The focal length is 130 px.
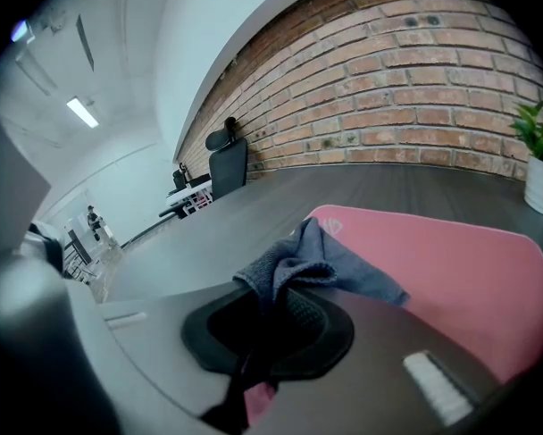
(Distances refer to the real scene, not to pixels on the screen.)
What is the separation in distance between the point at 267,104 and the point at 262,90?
78mm

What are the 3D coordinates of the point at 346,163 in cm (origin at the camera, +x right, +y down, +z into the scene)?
(28.7, -20.1, 44.7)

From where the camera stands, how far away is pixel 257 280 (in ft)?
0.30

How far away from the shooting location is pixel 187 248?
0.850 feet

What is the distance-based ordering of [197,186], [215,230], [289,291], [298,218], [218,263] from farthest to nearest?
[197,186] → [215,230] → [298,218] → [218,263] → [289,291]

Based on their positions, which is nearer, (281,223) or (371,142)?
(281,223)

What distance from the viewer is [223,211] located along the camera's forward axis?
389mm

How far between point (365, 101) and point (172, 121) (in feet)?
6.96

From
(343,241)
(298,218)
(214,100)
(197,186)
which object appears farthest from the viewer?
(197,186)

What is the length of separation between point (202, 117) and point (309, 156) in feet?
3.87

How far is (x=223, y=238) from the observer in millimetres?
255

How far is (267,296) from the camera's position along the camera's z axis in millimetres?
88

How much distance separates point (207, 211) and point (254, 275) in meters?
0.40

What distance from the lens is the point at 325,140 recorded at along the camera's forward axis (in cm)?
45.7

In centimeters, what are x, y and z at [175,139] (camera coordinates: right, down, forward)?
(-149.7, -118.6, 163.0)

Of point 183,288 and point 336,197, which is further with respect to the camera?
point 336,197

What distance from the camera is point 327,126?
0.42 m

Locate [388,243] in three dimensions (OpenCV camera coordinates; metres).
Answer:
(0.141, 0.033, 0.131)

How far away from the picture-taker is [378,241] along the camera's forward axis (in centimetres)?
14.0

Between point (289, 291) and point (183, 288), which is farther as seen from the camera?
point (183, 288)

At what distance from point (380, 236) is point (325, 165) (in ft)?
1.44

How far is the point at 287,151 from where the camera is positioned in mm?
616

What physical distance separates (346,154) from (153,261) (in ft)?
2.22
